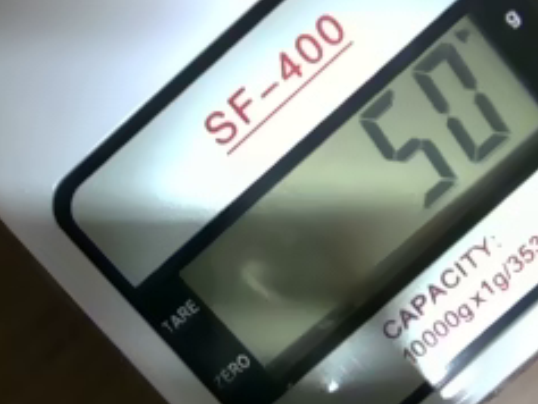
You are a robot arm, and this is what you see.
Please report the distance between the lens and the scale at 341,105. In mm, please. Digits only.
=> 99
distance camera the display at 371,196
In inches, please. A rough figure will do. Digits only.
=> 4
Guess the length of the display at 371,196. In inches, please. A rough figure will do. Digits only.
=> 2
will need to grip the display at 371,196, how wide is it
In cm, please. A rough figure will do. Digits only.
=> 2
